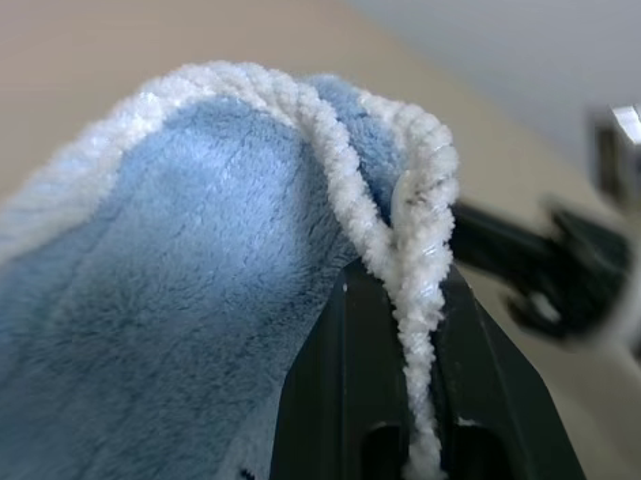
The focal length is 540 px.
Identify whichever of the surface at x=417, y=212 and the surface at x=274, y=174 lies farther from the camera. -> The surface at x=274, y=174.
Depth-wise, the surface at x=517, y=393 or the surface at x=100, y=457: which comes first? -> The surface at x=517, y=393.
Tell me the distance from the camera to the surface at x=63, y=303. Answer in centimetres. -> 9.5 cm.
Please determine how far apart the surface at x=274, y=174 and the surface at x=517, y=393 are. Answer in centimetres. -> 6.2 cm.
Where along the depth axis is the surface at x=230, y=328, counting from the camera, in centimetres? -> 9.9 cm.
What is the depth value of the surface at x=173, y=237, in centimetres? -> 10.4 cm.
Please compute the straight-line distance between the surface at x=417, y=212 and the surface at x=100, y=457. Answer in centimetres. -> 6.7 cm.
